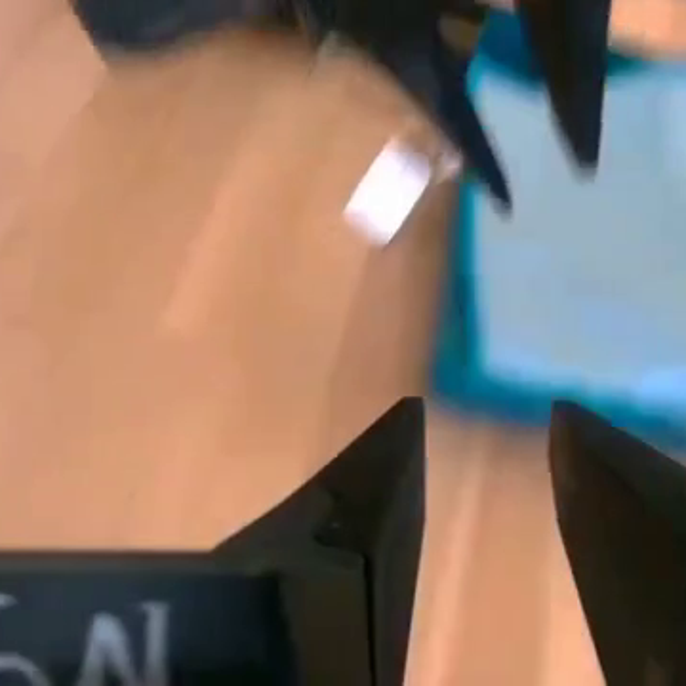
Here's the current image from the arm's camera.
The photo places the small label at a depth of 40.5 centimeters.
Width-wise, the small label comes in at 3.6 centimeters.
